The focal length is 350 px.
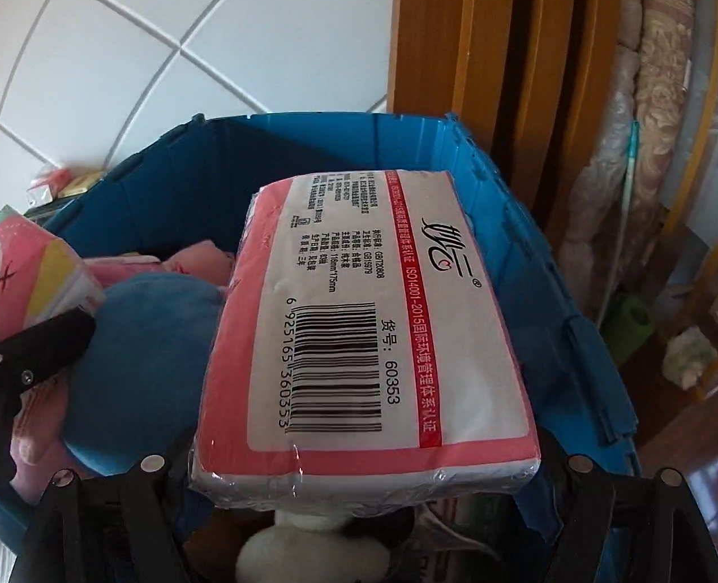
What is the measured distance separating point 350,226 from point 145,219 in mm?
343

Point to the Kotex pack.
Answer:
(7, 289)

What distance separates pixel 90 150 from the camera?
58.8 centimetres

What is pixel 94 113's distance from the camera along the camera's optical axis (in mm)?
537

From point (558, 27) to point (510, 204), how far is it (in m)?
0.558

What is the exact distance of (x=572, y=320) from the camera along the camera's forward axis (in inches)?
5.40

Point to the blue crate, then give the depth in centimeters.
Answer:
(544,272), 16.6 centimeters

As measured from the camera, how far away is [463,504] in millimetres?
136

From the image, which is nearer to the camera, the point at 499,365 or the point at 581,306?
the point at 499,365

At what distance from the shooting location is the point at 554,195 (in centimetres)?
70.6

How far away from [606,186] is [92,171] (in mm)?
1246

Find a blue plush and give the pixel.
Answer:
(142, 363)

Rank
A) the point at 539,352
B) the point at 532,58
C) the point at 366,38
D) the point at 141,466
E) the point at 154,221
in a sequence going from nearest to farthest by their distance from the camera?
the point at 141,466, the point at 539,352, the point at 154,221, the point at 532,58, the point at 366,38

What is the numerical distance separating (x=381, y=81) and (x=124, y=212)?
1.853 feet

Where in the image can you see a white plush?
(313,567)

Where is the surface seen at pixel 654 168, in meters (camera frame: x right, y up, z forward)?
(0.766, 0.327, 0.621)

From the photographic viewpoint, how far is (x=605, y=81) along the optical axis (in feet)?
1.667

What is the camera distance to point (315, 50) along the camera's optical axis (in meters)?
0.568

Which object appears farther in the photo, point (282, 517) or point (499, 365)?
point (282, 517)

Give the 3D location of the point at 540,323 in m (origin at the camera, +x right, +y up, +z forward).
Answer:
(0.094, -0.016, 0.162)

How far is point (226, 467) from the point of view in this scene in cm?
6.6
